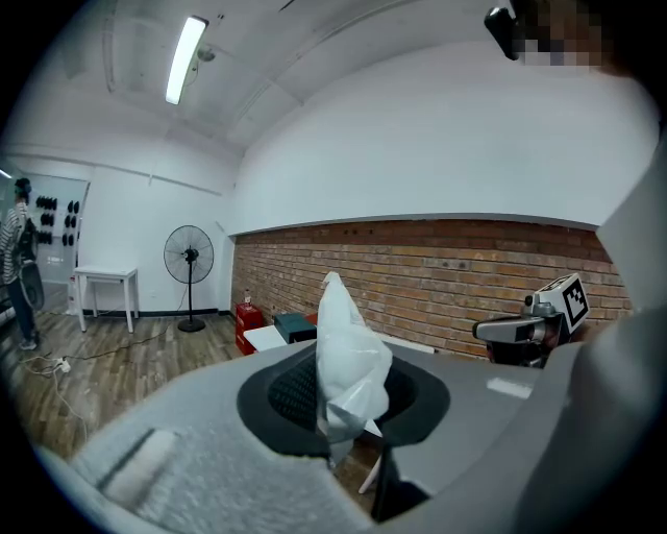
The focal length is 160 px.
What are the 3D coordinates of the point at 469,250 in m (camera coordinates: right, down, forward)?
(0.669, -0.068, 0.644)

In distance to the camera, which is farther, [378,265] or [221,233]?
[221,233]

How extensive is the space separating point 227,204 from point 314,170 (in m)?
2.185

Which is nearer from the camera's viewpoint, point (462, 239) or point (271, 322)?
point (462, 239)

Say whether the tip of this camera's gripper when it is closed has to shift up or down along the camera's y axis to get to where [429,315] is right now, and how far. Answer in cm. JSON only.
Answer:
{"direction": "down", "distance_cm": 21.7}

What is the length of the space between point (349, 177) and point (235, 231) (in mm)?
2031

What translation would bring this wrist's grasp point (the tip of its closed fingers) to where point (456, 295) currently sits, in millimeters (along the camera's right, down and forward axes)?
(603, 104, 559)

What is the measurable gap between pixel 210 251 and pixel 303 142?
6.956 feet

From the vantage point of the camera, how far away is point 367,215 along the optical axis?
853mm

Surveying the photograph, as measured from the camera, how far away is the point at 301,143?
1.314 meters

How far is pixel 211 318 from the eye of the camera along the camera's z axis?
2187mm

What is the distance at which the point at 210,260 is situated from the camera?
2.117 meters

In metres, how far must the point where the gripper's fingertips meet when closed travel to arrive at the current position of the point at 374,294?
0.873

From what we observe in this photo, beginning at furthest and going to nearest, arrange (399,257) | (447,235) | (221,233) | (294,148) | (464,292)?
(221,233) → (294,148) → (399,257) → (447,235) → (464,292)

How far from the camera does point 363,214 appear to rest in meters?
0.868

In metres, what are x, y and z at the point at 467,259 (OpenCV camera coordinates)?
(0.658, -0.027, 0.649)

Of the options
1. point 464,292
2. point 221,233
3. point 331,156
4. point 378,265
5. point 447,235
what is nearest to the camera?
point 464,292

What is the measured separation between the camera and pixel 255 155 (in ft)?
6.678

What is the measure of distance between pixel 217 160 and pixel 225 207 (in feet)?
2.905

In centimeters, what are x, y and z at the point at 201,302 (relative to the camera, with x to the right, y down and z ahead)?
(-232.6, 67.1, 221.5)

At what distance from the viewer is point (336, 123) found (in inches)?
41.58

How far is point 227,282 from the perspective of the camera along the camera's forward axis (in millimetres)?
2476

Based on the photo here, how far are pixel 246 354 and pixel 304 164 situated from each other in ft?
6.656

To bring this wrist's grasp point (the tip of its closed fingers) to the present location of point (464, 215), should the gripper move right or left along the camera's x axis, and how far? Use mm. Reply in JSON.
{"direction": "right", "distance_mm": 583}

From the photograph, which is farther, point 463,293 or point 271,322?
point 271,322

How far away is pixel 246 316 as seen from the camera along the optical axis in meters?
1.490

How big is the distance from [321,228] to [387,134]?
0.822 meters
